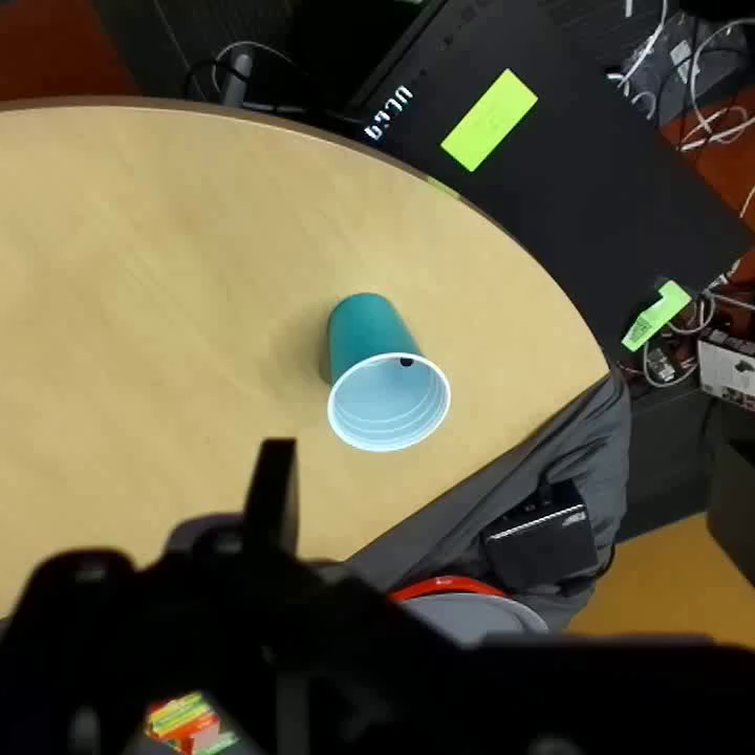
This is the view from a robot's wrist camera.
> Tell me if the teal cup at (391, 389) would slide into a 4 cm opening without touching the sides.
No
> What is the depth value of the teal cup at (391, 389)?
650 mm
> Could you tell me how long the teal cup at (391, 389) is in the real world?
128 mm
